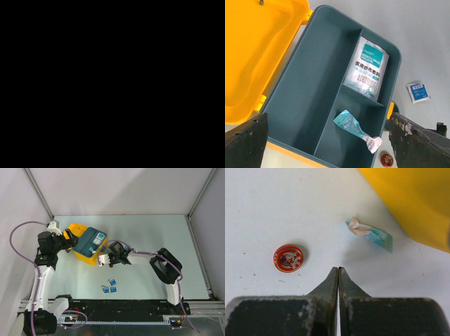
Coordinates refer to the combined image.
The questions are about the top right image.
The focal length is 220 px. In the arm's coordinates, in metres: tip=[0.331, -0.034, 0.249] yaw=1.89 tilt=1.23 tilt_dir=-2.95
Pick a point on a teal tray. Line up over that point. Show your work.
Teal tray: at (316, 100)
Going straight down, the gripper lands at: (291, 140)
Gap right in the image ≈ 0.032 m
Gap up in the image ≈ 0.055 m
Image right, in the arm's axes = (cos(yaw), sin(yaw)) = (cos(1.89), sin(1.89)) = (-0.314, 0.949)
Image up, in the arm's axes = (-sin(yaw), cos(yaw)) = (-0.949, -0.314)
Move = gap right × image right + gap up × image up = 0.032 × (-0.314, 0.949) + 0.055 × (-0.949, -0.314) = (-0.062, 0.013) m
New position = tip + move = (0.331, -0.034) + (-0.062, 0.013) = (0.269, -0.021) m
Length of the move = √((-0.062)² + 0.013²) = 0.063 m
Lined up before the move (within 0.02 m)? 0.063 ≥ 0.02, so no
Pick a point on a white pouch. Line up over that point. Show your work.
White pouch: at (368, 68)
Going straight down, the gripper lands at: (291, 140)
Gap right in the image ≈ 0.112 m
Gap up in the image ≈ 0.113 m
Image right, in the arm's axes = (cos(yaw), sin(yaw)) = (cos(1.89), sin(1.89)) = (-0.314, 0.949)
Image up, in the arm's axes = (-sin(yaw), cos(yaw)) = (-0.949, -0.314)
Move = gap right × image right + gap up × image up = 0.112 × (-0.314, 0.949) + 0.113 × (-0.949, -0.314) = (-0.142, 0.071) m
New position = tip + move = (0.331, -0.034) + (-0.142, 0.071) = (0.189, 0.037) m
Length of the move = √((-0.142)² + 0.071²) = 0.159 m
Lined up before the move (within 0.02 m)? 0.159 ≥ 0.02, so no
